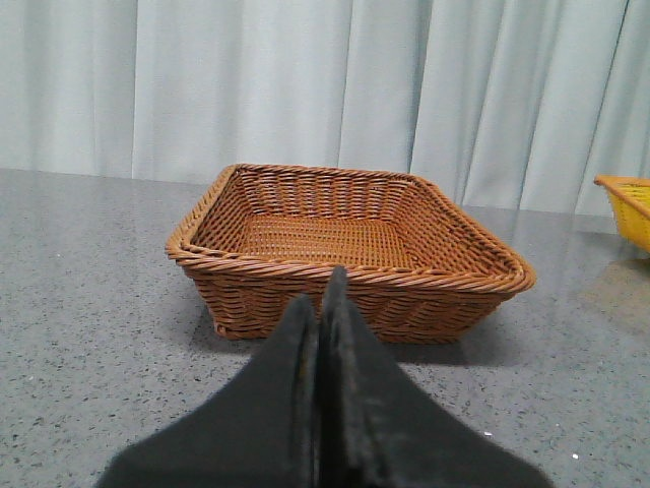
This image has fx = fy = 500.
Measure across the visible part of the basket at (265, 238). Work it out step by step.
Actual size ≈ 23.9 cm
Opposite edges: (167, 249), (520, 258)
Size in the image = √((520 − 167)² + (258 − 249)²) = 353 px
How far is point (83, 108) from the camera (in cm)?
74.5
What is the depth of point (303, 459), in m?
0.07
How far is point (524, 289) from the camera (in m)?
0.31
